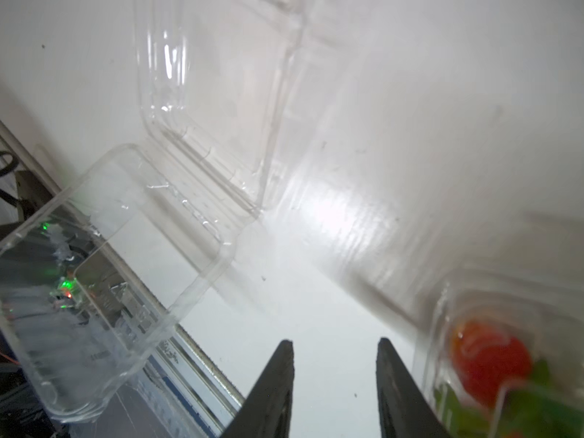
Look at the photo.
Robot, is the berry-filled container located at (543, 341) under 4 cm from your finger tips? (Y/N)
N
